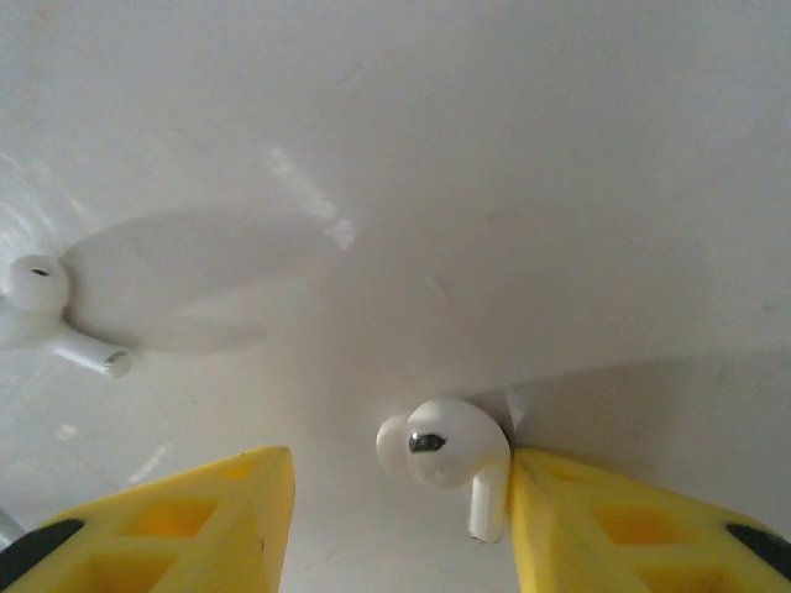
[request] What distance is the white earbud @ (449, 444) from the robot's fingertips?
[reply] 17 mm
